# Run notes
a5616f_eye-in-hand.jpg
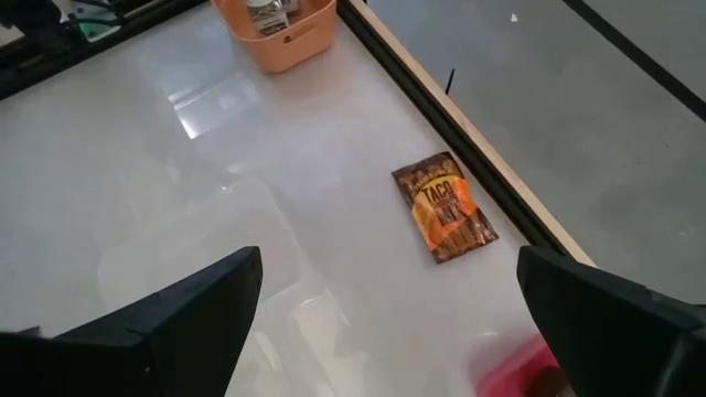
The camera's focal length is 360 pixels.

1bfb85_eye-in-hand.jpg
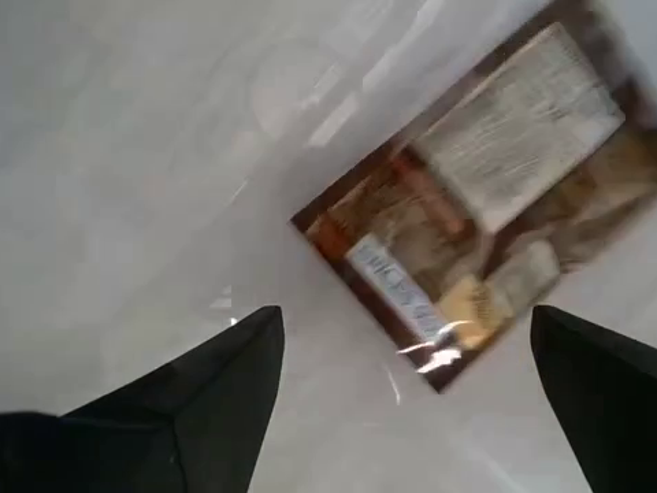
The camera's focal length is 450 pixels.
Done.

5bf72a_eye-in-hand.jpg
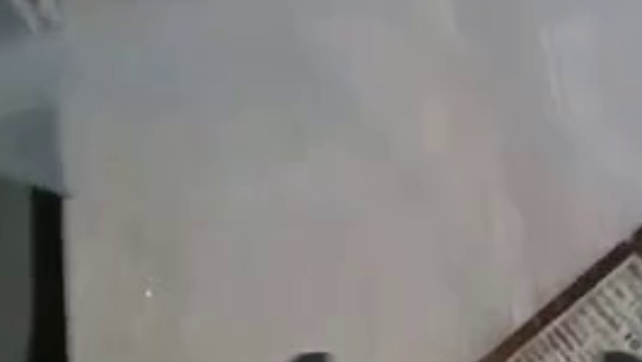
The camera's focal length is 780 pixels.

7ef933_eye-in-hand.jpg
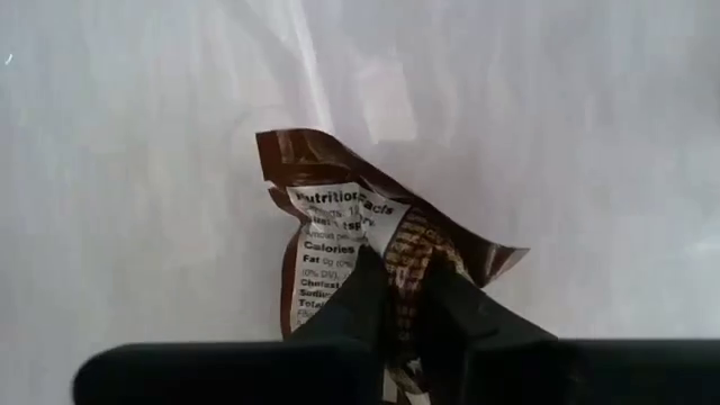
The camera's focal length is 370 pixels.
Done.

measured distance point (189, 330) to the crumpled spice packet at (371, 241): 6.4 cm
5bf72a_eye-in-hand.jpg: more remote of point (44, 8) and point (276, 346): point (44, 8)
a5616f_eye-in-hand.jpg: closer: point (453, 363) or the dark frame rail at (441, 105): point (453, 363)
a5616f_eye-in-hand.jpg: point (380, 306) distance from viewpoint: 39.2 cm
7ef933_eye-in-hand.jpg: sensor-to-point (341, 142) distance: 10.4 cm
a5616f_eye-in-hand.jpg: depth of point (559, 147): 138.0 cm
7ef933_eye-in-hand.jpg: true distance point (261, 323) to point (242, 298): 0.9 cm
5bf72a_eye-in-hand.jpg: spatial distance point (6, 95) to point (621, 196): 19.1 cm
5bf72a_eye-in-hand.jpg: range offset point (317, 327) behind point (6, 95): 10.5 cm
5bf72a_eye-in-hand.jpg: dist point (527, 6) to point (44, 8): 23.3 cm
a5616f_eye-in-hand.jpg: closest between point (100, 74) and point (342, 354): point (342, 354)
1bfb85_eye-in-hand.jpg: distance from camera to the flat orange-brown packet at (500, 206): 14.2 cm
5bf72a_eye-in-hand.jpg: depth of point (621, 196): 26.1 cm
